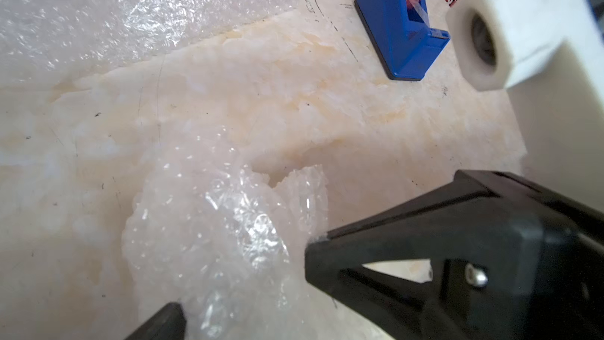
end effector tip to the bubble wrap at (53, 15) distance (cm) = 21.5
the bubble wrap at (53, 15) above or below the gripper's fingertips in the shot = above
